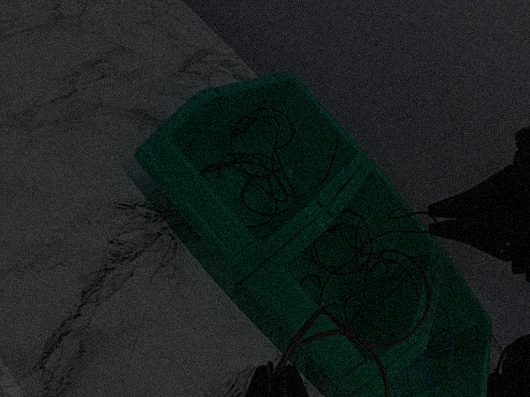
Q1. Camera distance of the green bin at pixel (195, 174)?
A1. 24.3 centimetres

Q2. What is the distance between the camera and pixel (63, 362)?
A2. 16.5 centimetres

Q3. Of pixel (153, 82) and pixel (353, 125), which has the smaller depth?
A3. pixel (153, 82)

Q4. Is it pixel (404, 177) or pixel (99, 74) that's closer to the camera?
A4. pixel (99, 74)

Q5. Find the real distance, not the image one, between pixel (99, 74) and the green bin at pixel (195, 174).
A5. 15.8 centimetres

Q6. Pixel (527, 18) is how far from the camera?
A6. 31.2 centimetres

